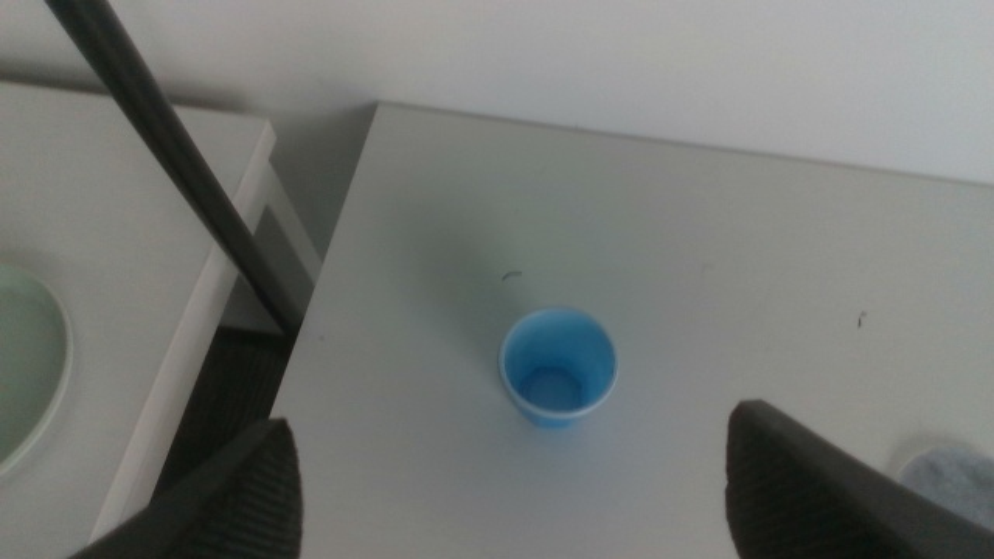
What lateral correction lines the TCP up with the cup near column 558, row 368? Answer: Something like 4.1 cm right.
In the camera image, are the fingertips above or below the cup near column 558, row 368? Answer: The fingertips appear below the cup near column 558, row 368 in the camera image.
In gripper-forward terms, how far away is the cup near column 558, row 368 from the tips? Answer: 35.2 cm or so.
